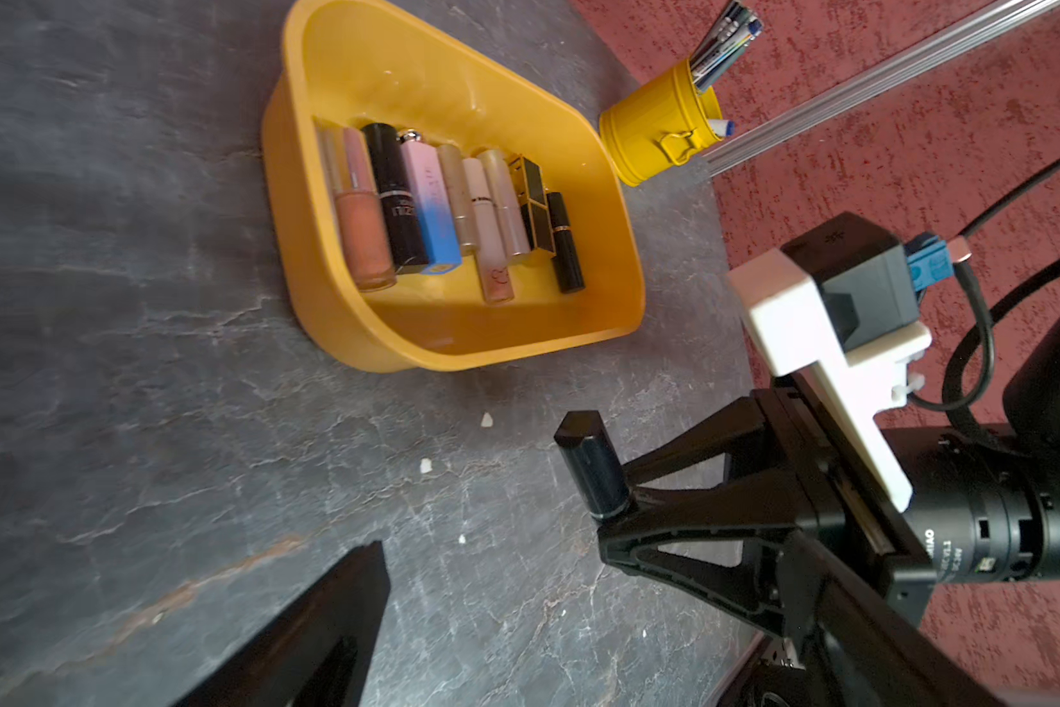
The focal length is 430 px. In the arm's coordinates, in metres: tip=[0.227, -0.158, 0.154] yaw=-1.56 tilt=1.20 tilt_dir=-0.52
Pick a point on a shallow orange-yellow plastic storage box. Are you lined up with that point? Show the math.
Shallow orange-yellow plastic storage box: at (372, 67)
Where the gripper would land if lowered vertically: (296, 558)
Error right in the picture ≈ -0.036 m (as if seen from straight overhead; perspective puts the point's pixel right of the landing spot)
Error up in the picture ≈ 0.212 m
Picture right, in the arm's axes = (cos(yaw), sin(yaw)) = (cos(-1.56), sin(-1.56)) = (0.011, -1.000)
Picture up, in the arm's axes = (-sin(yaw), cos(yaw)) = (1.000, 0.011)
Move = error right × picture right + error up × picture up = -0.036 × (0.011, -1.000) + 0.212 × (1.000, 0.011) = (0.212, 0.038) m
Target = tip + move = (0.227, -0.158) + (0.212, 0.038) = (0.439, -0.120) m
Distance to move = √(0.212² + 0.038²) = 0.215 m
Lined up (within 0.02 m)? 0.215 ≥ 0.02, so no
